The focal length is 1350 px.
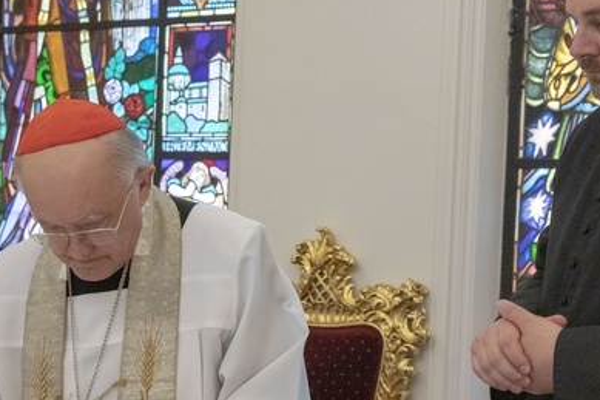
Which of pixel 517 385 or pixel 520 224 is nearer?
pixel 517 385

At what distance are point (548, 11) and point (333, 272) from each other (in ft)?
4.03

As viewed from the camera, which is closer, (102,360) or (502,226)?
(102,360)

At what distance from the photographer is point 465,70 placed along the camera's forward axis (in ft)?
15.8

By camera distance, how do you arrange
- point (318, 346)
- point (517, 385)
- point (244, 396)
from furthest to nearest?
point (318, 346) → point (244, 396) → point (517, 385)

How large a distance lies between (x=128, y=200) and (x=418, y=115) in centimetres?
192

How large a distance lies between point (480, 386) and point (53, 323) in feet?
6.48

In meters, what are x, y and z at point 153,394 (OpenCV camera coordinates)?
(-0.35, 0.46, 3.20)

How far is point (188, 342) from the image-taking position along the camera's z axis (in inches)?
129

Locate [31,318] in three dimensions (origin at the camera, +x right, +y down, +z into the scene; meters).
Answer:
(-0.66, 0.29, 3.34)

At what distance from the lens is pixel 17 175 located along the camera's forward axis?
3.19m

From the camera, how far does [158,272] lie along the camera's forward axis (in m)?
3.34

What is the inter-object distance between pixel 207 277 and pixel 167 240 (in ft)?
0.46

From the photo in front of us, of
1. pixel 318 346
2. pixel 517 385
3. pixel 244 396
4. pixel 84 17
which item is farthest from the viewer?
pixel 84 17

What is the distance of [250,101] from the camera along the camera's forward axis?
5319 millimetres

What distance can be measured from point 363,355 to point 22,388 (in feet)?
4.97

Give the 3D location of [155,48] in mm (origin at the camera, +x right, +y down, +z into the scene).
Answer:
(-627, -654, 5892)

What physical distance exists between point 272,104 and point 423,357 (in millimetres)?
1168

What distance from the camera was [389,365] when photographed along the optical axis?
15.7ft

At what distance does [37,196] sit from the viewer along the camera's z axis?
3.06 metres

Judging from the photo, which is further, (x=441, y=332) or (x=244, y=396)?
(x=441, y=332)

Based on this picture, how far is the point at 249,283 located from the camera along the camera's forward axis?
3.34 metres

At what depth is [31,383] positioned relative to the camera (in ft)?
10.7
